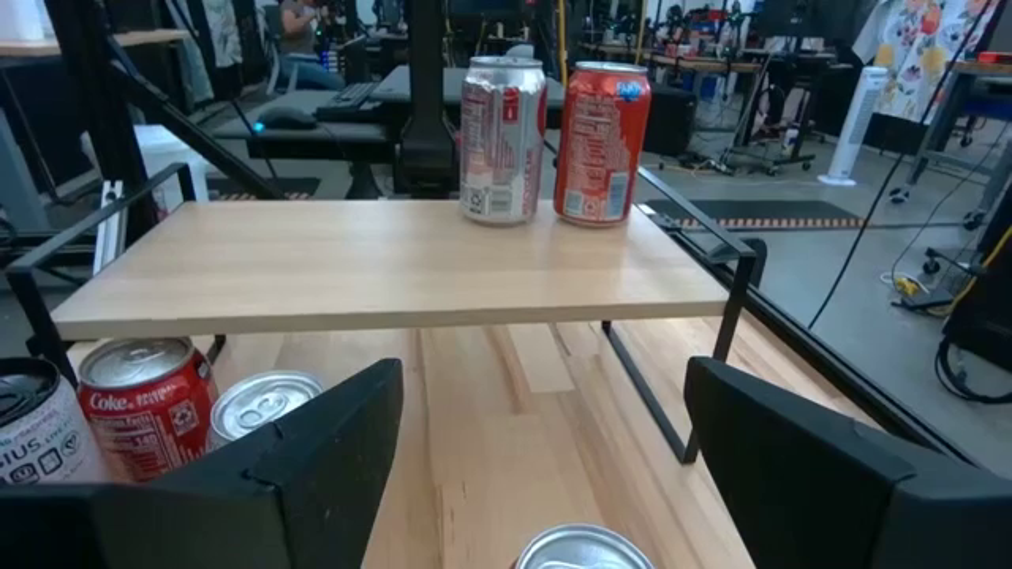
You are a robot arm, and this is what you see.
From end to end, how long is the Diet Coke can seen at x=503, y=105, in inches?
4.9 in

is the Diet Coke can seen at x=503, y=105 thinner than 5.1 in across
yes

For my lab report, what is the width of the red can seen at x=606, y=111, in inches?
2.4 in

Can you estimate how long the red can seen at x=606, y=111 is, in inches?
4.8 in

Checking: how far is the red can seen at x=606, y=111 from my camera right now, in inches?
14.7 in

